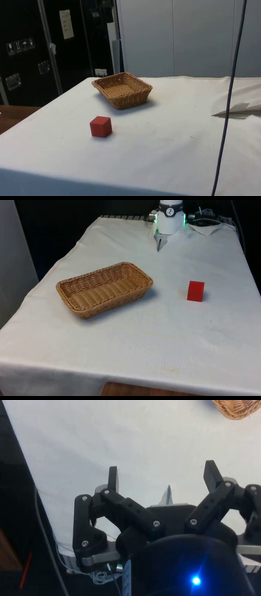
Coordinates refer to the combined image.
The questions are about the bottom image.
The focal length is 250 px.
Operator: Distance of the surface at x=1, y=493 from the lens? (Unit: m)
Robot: The camera is 1.221 metres from the surface at x=1, y=493.
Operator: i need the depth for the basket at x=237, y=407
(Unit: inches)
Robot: It's roughly 19.4 inches from the lens.
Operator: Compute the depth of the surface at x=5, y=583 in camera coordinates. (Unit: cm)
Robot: I'd estimate 106.6 centimetres.
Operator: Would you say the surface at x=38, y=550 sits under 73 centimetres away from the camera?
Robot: No
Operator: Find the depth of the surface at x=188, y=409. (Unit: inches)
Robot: 21.5 inches.
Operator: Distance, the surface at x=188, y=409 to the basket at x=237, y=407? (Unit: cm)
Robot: About 10.1 centimetres, straight-line.
